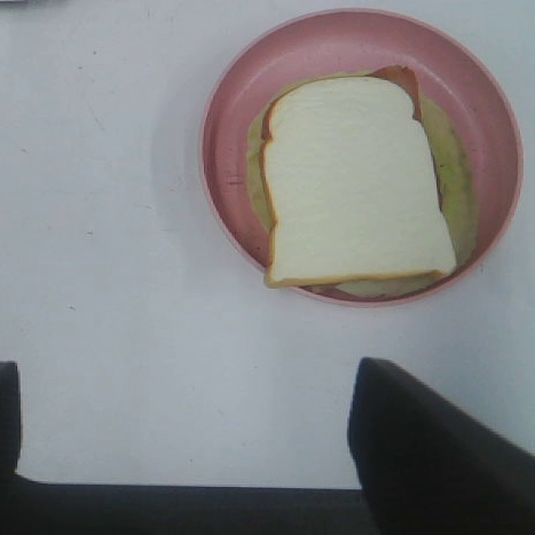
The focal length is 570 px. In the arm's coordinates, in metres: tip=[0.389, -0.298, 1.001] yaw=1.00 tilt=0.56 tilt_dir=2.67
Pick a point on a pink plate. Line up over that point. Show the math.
Pink plate: pixel (324, 42)
Going straight down, the gripper lands at: (199, 375)
Error right in the image: about 0.088 m
Error up in the image: about 0.231 m
Image right, in the arm's axes = (cos(yaw), sin(yaw)) = (cos(1.00), sin(1.00)) = (0.540, 0.841)
Image up, in the arm's axes = (-sin(yaw), cos(yaw)) = (-0.841, 0.540)
Move = error right * image right + error up * image up = 0.088 * (0.540, 0.841) + 0.231 * (-0.841, 0.540) = (-0.147, 0.199) m
New position = tip + move = (0.389, -0.298) + (-0.147, 0.199) = (0.242, -0.099) m
Length of the move = sqrt((-0.147)^2 + 0.199^2) = 0.247 m
Already lined up (within 0.02 m)? 0.247 >= 0.02, so no
